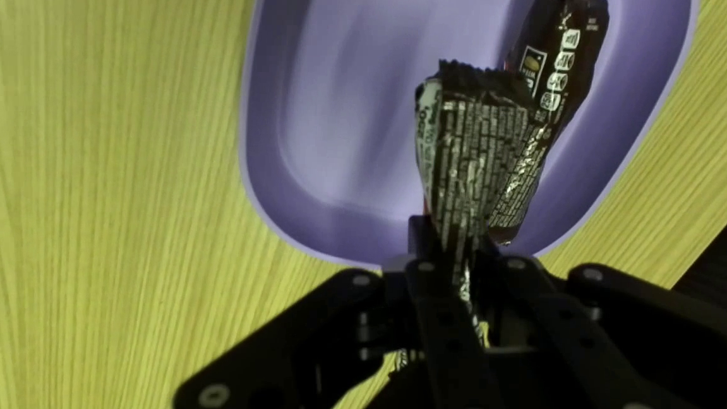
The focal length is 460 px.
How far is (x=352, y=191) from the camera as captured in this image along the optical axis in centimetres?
24.9

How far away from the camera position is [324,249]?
0.23 meters

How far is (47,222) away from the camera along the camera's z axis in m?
0.23

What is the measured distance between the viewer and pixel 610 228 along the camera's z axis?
0.950ft

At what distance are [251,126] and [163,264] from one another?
0.371 feet

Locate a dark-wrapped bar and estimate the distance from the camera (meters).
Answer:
[474,155], 0.131 meters

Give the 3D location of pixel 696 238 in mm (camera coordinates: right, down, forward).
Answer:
(219, 22, 304)

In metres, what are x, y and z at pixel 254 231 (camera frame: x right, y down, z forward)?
(-0.060, 0.015, 0.256)

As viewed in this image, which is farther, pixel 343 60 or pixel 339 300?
pixel 343 60

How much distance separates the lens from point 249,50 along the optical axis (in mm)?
172

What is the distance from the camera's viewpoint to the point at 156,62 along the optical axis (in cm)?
19.9

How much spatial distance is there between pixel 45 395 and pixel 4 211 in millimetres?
146

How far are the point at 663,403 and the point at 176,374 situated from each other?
30.5 centimetres

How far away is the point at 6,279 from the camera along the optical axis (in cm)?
24.9

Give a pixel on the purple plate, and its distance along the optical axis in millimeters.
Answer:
[345, 120], 226 millimeters

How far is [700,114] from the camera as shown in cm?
25.2

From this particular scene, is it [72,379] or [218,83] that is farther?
[72,379]

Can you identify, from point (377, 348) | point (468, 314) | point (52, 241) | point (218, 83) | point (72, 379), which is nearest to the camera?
point (468, 314)

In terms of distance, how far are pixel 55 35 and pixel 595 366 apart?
0.22 m
